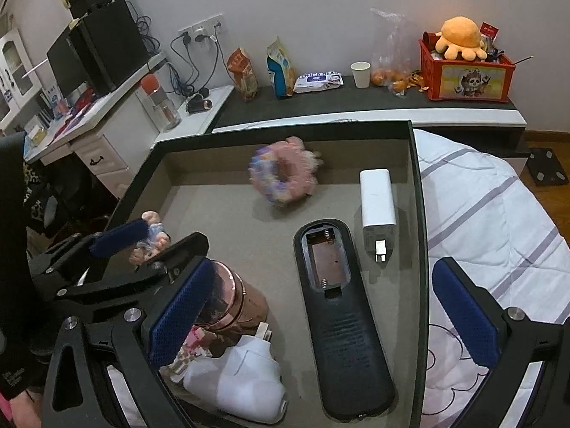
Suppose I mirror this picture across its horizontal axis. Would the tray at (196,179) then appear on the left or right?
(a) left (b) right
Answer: a
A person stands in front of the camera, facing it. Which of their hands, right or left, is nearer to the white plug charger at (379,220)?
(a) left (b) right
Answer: a
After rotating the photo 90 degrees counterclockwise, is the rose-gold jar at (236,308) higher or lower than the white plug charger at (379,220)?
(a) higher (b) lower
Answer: b
